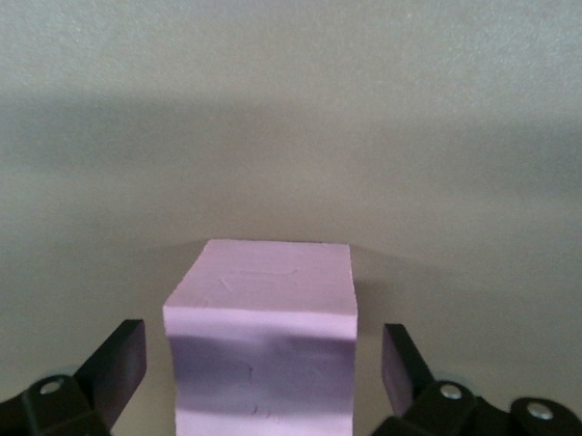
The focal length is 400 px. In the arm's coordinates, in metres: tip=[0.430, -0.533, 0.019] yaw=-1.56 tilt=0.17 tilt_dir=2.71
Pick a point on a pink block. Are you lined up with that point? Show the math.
Pink block: pixel (263, 343)
Where the gripper would land: (264, 343)
Error right in the image: about 0.005 m
Error up in the image: about 0.023 m
Image right, in the arm's axes = (cos(yaw), sin(yaw)) = (cos(-1.56), sin(-1.56)) = (0.011, -1.000)
Image up, in the arm's axes = (-sin(yaw), cos(yaw)) = (1.000, 0.011)
Move = error right * image right + error up * image up = 0.005 * (0.011, -1.000) + 0.023 * (1.000, 0.011) = (0.023, -0.005) m
New position = tip + move = (0.430, -0.533) + (0.023, -0.005) = (0.453, -0.538) m
Distance to move = sqrt(0.023^2 + (-0.005)^2) = 0.024 m
Lined up (within 0.02 m)? 0.024 >= 0.02, so no
